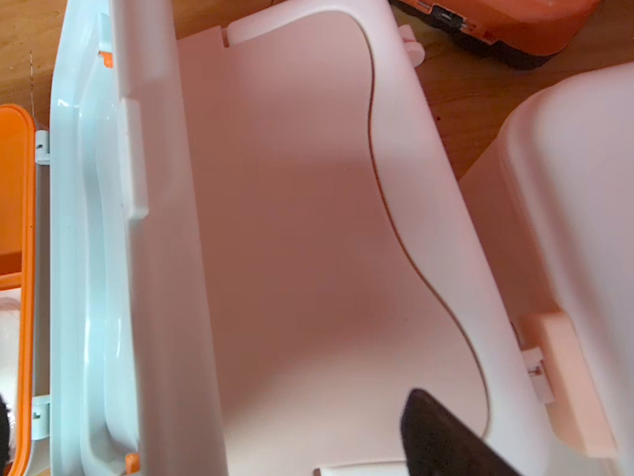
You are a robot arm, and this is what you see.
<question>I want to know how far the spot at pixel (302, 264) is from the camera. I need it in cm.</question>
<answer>around 17.6 cm</answer>
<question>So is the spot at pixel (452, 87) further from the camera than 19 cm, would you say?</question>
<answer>yes</answer>
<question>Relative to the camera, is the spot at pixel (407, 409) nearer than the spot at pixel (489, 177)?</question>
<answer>yes</answer>
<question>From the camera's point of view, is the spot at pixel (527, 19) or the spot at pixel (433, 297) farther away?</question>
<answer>the spot at pixel (527, 19)</answer>
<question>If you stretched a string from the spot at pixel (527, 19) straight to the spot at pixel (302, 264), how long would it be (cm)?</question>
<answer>around 23.0 cm</answer>
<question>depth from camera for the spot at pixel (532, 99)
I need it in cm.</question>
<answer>around 19.0 cm</answer>
